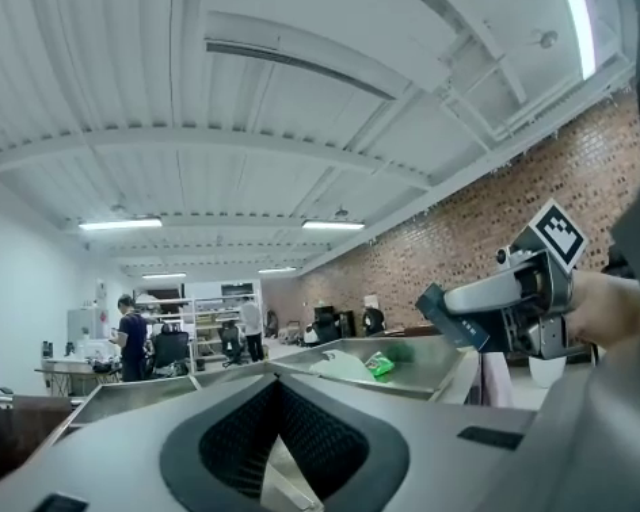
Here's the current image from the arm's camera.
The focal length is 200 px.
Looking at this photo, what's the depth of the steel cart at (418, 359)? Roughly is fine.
Depth: 54 centimetres.

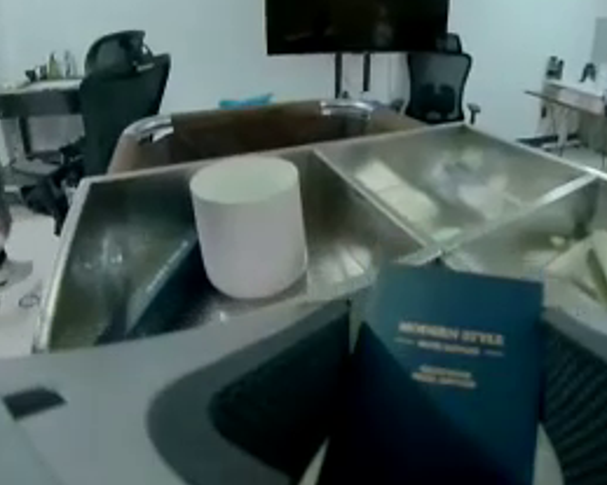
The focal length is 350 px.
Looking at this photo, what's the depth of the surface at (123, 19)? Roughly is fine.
Depth: 214 centimetres.

